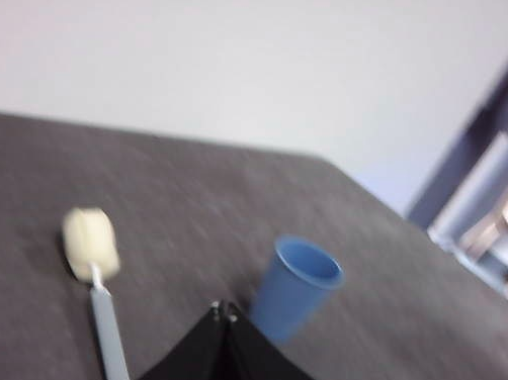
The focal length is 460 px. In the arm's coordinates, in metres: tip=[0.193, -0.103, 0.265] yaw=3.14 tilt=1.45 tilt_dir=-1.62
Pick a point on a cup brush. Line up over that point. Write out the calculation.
Cup brush: pixel (97, 287)
Going straight down, the gripper lands: below the image
Error right in the image ~ -0.053 m
Error up in the image ~ 0.288 m
Image right, in the arm's axes = (cos(yaw), sin(yaw)) = (cos(3.14), sin(3.14)) = (-1.000, 0.002)
Image up, in the arm's axes = (-sin(yaw), cos(yaw)) = (-0.002, -1.000)
Move = error right * image right + error up * image up = -0.053 * (-1.000, 0.002) + 0.288 * (-0.002, -1.000) = (0.052, -0.288) m
New position = tip + move = (0.193, -0.103) + (0.052, -0.288) = (0.245, -0.391) m
Distance to move = sqrt(0.052**2 + (-0.288)**2) = 0.293 m
Lined up to begin with (within 0.02 m)? 0.293 >= 0.02, so no
